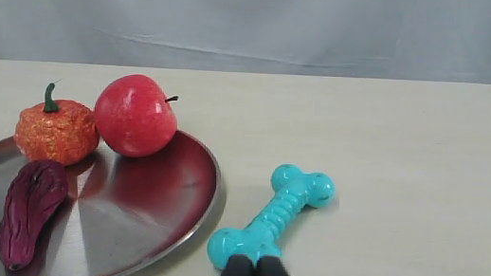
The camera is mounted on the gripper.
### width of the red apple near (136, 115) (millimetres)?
Around 80 millimetres across.

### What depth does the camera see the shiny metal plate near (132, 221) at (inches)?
It's roughly 16.0 inches from the lens.

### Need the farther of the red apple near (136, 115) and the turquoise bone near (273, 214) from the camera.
Farther: the red apple

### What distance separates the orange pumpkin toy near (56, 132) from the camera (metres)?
Close to 0.455 metres.

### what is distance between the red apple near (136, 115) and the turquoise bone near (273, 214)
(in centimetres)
About 17.4 centimetres, straight-line.

